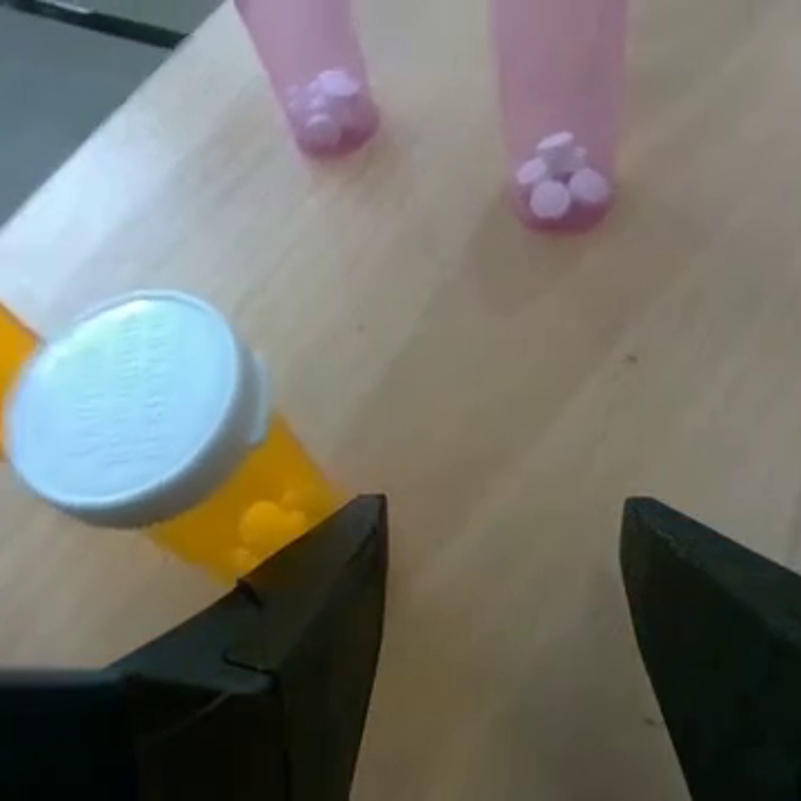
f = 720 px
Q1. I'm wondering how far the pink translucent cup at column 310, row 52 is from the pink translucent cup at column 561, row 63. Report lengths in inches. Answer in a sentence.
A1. Going straight from the pink translucent cup at column 561, row 63 to the pink translucent cup at column 310, row 52 covers 2.5 inches.

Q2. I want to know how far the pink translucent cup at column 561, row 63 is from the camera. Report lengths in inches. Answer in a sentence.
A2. Along the camera's viewing axis, the pink translucent cup at column 561, row 63 is 5.0 inches out.

